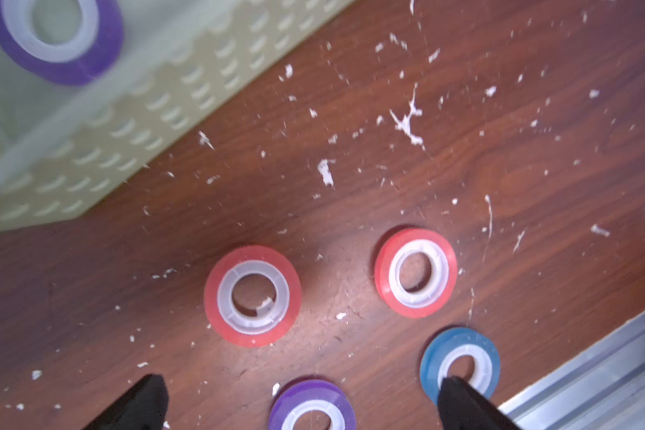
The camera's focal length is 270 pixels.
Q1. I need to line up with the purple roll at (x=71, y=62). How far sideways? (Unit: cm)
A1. Close to 11.0cm to the left.

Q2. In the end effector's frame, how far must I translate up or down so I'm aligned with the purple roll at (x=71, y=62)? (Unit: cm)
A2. It's 9.3cm up in the gripper's frame.

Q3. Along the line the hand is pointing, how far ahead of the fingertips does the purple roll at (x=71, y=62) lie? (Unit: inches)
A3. About 3.4in.

